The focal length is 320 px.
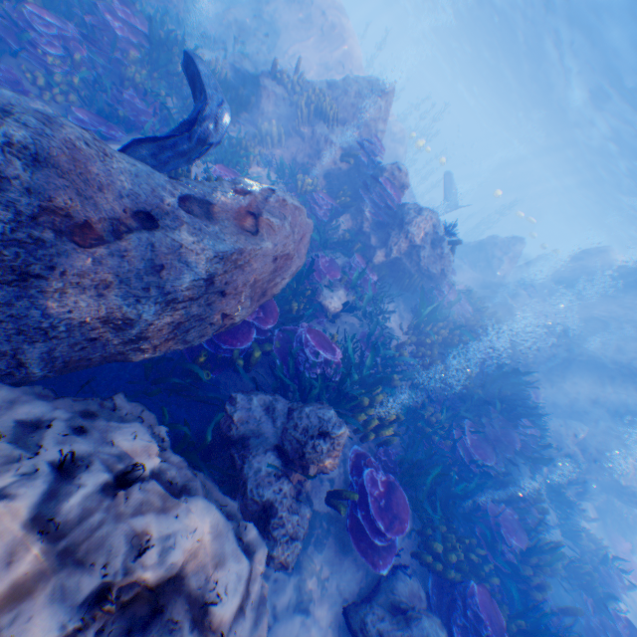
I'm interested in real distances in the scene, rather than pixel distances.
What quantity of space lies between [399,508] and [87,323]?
216 inches

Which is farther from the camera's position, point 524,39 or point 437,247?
point 524,39

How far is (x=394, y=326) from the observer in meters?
9.50

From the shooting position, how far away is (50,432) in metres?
1.89

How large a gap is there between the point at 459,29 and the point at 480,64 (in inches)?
160

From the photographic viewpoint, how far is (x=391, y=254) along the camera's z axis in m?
9.78

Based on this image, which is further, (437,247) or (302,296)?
(437,247)

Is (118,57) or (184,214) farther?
(118,57)

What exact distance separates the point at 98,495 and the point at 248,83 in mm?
14304

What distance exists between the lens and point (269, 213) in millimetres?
5281

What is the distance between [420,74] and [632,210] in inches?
2515

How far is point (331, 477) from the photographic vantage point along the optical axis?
18.9 feet

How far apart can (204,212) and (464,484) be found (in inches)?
304

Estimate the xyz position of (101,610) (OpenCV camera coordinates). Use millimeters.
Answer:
(-1214, 1630, 1777)

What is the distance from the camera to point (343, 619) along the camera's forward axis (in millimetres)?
4898

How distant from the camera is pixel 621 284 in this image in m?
17.5

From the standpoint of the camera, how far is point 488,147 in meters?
65.1

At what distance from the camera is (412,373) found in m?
8.96

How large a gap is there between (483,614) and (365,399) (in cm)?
401

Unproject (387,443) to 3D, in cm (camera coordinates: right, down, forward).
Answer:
(147, 266, 678)

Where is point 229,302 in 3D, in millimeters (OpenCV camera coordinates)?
(-1341, -247, 4793)

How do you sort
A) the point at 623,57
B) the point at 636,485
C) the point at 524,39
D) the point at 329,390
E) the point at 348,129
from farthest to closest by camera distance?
the point at 524,39, the point at 623,57, the point at 636,485, the point at 348,129, the point at 329,390

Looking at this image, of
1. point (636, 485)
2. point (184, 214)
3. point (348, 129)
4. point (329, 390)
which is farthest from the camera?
point (636, 485)
